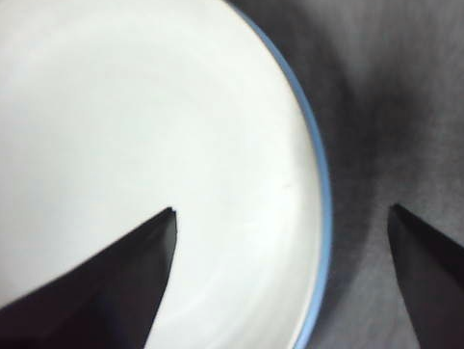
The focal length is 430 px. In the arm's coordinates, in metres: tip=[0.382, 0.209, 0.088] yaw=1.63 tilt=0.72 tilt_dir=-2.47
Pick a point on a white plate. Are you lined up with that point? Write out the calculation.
White plate: pixel (111, 127)
Going straight down, the gripper lands at: (323, 218)
Gap right in the image ≈ -0.111 m
Gap up in the image ≈ 0.040 m
Image right, in the arm's axes = (cos(yaw), sin(yaw)) = (cos(1.63), sin(1.63)) = (-0.059, 0.998)
Image up, in the arm's axes = (-sin(yaw), cos(yaw)) = (-0.998, -0.059)
Move = gap right × image right + gap up × image up = -0.111 × (-0.059, 0.998) + 0.040 × (-0.998, -0.059) = (-0.033, -0.113) m
New position = tip + move = (0.382, 0.209) + (-0.033, -0.113) = (0.349, 0.096) m
Distance to move = √((-0.033)² + (-0.113)²) = 0.118 m
Lined up (within 0.02 m)? 0.118 ≥ 0.02, so no
